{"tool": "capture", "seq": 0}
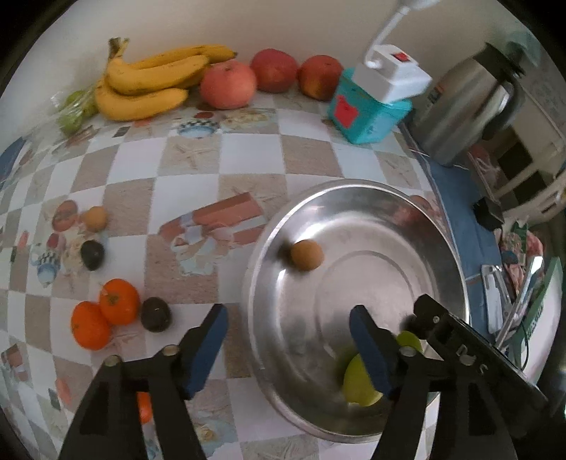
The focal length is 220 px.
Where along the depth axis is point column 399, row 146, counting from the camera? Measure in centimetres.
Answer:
28.6
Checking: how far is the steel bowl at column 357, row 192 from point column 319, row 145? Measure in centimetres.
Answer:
9.3
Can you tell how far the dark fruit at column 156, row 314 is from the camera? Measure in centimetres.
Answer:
13.3
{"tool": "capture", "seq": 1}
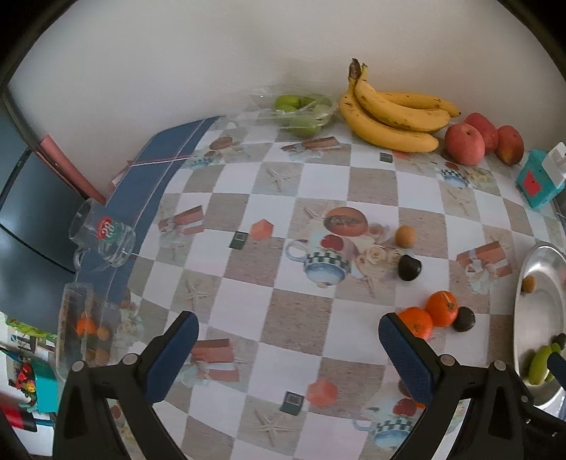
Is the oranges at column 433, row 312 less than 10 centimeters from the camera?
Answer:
No
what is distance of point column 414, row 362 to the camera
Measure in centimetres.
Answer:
6.8
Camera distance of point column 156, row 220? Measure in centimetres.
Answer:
33.3
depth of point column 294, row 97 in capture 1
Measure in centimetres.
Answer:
35.3
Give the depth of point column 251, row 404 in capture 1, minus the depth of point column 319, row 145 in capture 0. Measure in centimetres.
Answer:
-5.6
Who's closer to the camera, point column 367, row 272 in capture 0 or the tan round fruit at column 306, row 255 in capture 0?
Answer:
tan round fruit at column 306, row 255 in capture 0
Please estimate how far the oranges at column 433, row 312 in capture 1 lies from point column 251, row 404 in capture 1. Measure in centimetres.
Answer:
20.8
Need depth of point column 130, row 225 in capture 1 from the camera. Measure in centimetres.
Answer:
35.2
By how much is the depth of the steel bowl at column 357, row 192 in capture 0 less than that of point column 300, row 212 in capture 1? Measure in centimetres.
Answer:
8.1
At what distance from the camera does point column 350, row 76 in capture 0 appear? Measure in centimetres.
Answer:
19.1
